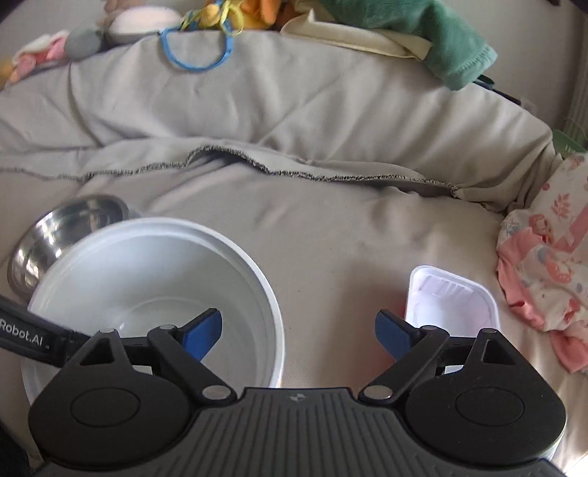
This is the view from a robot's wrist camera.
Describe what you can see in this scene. A pale grey-beige fabric covers a soft surface, with a large white bowl, a metal bowl and a small pale rectangular container resting on it. Plush toys and a green cloth lie along the back, and a pink patterned cloth is at the right. Black gripper parts with blue pads fill the bottom of the view.
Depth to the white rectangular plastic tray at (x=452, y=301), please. Looks like 0.284 m.
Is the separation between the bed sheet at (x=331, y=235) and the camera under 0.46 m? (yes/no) Yes
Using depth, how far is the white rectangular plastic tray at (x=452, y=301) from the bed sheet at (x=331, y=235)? My estimate is 0.177 m.
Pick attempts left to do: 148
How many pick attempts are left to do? 148 pick attempts
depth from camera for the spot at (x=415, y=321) The camera is 0.262 m from the spot at (x=415, y=321).
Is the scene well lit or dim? It is well lit, with soft and fairly even light.
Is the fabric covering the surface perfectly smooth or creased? It is creased, with a bunched ridge running across it.
